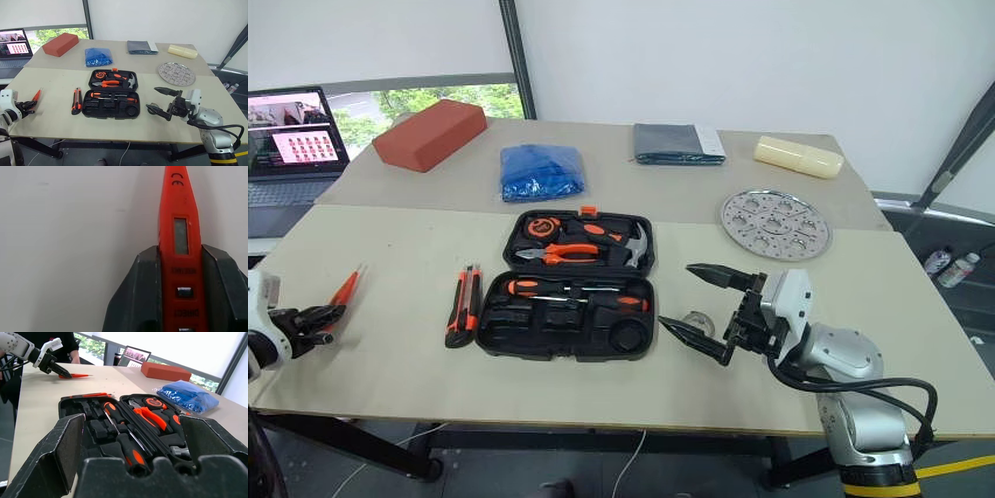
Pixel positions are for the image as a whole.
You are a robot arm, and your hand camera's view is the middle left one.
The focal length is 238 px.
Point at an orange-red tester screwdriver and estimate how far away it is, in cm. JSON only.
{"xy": [178, 240], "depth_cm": 8.8}
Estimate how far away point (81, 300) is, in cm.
9.3
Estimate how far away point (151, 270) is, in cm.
7.3
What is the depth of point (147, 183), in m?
0.123
